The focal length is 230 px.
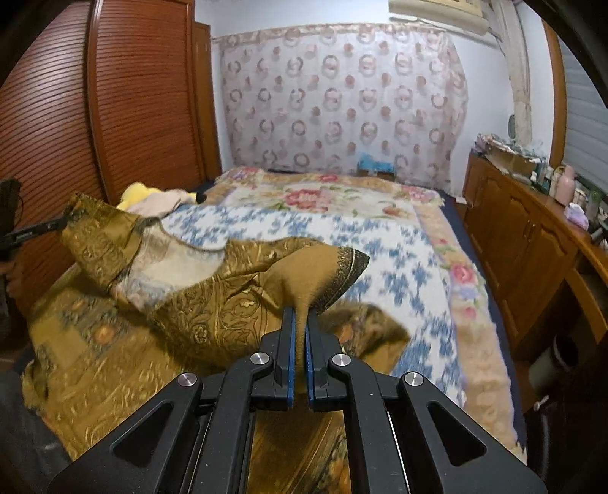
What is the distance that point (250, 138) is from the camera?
2.113 meters

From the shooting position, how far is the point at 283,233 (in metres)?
0.389

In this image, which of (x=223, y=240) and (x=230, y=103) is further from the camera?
(x=230, y=103)

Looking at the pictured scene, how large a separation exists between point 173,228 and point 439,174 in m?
2.080

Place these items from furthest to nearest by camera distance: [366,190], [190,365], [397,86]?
[397,86] → [366,190] → [190,365]

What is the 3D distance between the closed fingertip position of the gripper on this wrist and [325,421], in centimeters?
9.7

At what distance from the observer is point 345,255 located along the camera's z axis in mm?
134

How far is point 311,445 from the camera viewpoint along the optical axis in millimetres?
130

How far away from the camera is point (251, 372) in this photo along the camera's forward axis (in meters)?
0.069

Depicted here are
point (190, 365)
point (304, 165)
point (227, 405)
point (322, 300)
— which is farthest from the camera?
point (304, 165)

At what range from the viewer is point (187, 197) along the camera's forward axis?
1.756 ft

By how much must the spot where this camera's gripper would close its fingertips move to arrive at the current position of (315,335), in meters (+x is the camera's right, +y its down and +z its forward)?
(0.006, -0.003, -0.038)

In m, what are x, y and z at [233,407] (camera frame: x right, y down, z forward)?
(-0.017, 0.043, 0.053)

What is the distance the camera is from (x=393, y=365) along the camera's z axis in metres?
0.185

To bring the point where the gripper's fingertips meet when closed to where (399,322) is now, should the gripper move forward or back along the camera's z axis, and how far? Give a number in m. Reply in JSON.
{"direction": "forward", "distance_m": 0.099}

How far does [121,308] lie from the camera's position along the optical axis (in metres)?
0.242

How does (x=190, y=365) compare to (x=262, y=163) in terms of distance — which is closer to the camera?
(x=190, y=365)

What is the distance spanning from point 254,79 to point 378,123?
121.0 centimetres

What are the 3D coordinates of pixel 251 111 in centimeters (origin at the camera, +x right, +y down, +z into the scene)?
(-43.8, -134.8, 194.0)

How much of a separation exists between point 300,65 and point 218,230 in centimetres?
198.7

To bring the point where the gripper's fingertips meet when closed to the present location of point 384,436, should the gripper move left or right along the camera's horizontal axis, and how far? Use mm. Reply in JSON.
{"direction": "right", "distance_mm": 20}

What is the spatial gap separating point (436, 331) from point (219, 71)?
2.600m

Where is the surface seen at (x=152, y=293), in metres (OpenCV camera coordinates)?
(-0.162, 0.045, 0.225)

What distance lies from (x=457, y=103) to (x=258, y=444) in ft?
7.501

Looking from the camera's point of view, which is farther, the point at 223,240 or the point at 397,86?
the point at 397,86

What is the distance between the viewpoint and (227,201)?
1.164 meters

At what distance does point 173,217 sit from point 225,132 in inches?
81.86
